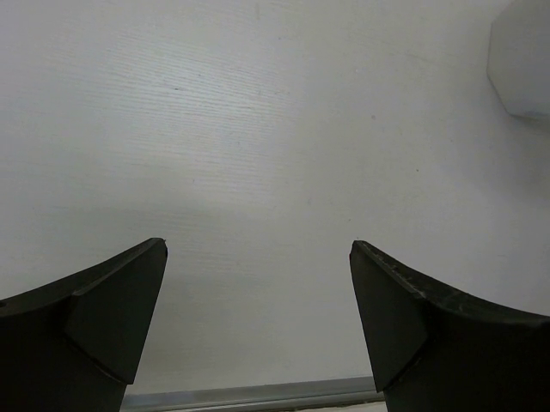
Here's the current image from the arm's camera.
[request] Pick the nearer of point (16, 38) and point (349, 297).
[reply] point (16, 38)
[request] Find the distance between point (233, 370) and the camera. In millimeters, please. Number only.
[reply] 347
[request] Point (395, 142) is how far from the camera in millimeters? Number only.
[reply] 385
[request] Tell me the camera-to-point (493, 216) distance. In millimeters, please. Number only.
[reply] 441
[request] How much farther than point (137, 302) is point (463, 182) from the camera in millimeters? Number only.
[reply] 300
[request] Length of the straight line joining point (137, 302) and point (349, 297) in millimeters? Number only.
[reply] 304
